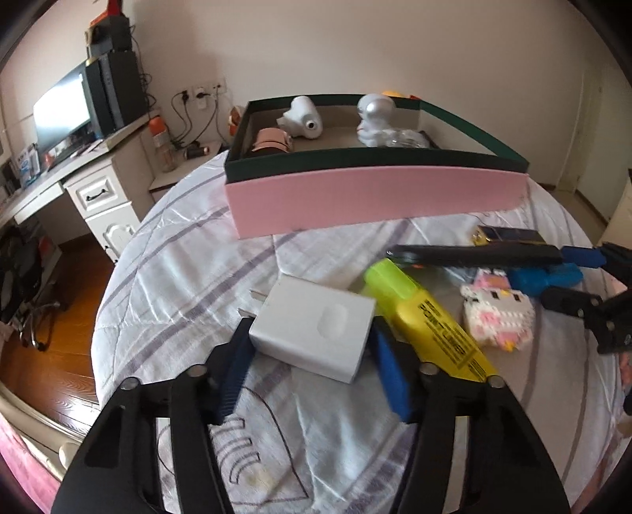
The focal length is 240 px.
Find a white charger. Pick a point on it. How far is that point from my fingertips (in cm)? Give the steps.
Where the fingertips would meet: pixel (309, 323), depth ≈ 13.1 cm
White charger: pixel (316, 328), depth ≈ 9.9 cm
Ahead = object depth − fingertip depth = 9.9 − 13.1 = -3.2 cm
Right of the fingertips ≈ 0.3 cm
Down from the fingertips ≈ -0.6 cm
Total distance = √(ahead² + right² + down²) = √((-3.2)² + 0.3² + (-0.6)²) = 3.3 cm
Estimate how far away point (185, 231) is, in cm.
17.2
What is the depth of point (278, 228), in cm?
16.6
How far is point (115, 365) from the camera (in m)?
0.097
